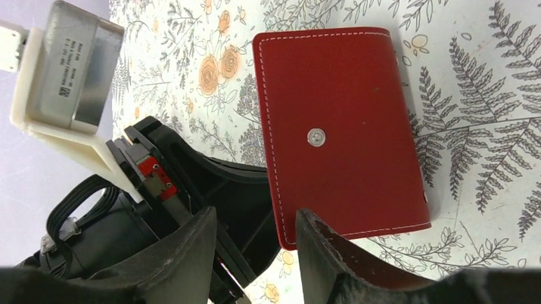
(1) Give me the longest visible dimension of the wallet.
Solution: 10.6 cm.
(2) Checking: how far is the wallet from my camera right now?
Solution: 16.1 cm.
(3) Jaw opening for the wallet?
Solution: 7.5 cm.
